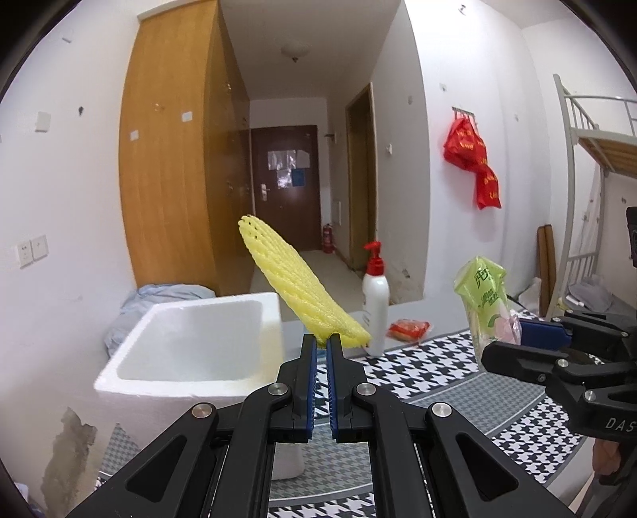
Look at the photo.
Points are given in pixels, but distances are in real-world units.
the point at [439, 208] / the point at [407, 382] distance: 4.2 feet
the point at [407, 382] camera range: 1.1 feet
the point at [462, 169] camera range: 4.1 feet
